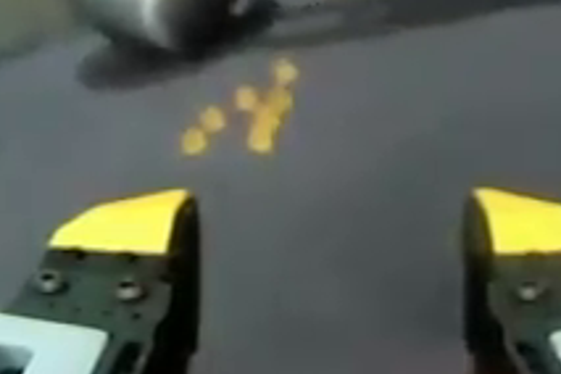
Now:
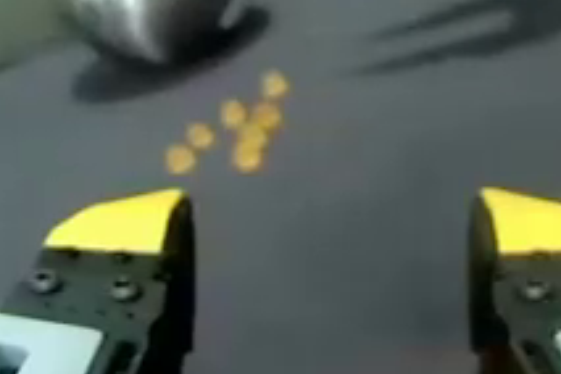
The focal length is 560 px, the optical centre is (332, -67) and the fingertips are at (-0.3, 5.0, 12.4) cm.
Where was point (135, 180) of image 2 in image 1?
[145, 166]
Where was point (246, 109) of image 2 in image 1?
[258, 93]
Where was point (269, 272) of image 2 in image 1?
[282, 254]
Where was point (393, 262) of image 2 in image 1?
[392, 254]
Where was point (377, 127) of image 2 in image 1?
[385, 114]
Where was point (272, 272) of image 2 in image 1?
[284, 254]
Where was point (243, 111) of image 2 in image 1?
[256, 96]
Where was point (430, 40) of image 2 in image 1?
[434, 31]
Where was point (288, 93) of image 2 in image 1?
[298, 80]
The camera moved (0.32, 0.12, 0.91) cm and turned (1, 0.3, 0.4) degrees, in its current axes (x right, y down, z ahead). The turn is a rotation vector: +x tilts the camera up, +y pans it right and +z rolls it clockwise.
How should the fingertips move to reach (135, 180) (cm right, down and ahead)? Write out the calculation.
In image 1: (145, 166)
Lens distortion: too large to triangulate
Depth ~ 29.0 cm
Right of the camera ~ -11.5 cm
Down from the camera ~ 14.4 cm
From the fingertips = (right, down, depth) - fingertips = (-11.5, 14.4, 29.0) - (-0.3, 5.0, 12.4) = (-11.2, 9.4, 16.6) cm
Would closing now pinch that exact spot? no
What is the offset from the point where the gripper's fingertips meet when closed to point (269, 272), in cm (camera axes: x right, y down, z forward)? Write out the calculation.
In image 1: (282, 254)
Lens distortion: too large to triangulate
Depth ~ 19.4 cm
Right of the camera ~ -2.5 cm
Down from the camera ~ 13.6 cm
From the fingertips = (right, down, depth) - fingertips = (-2.5, 13.6, 19.4) - (-0.3, 5.0, 12.4) = (-2.2, 8.6, 7.0) cm
Would closing now pinch that exact spot? no
